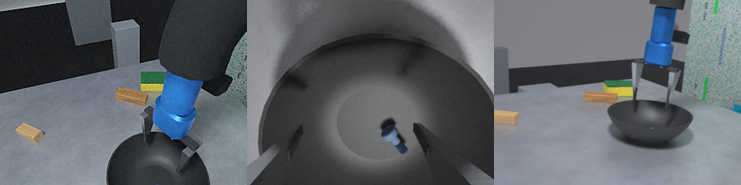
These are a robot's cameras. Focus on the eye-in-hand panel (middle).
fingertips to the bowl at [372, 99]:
5.4 centimeters.
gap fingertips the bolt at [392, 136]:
5.6 centimeters.
